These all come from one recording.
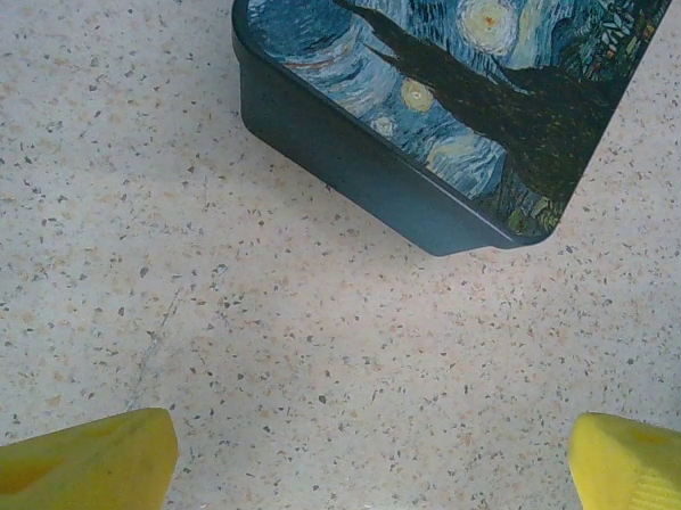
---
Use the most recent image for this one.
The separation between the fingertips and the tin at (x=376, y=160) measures 94 mm.
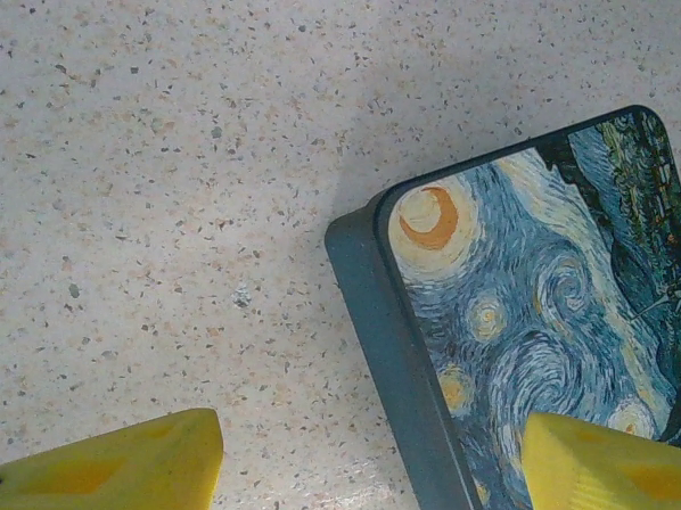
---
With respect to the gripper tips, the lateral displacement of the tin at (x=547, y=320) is 61 mm right.
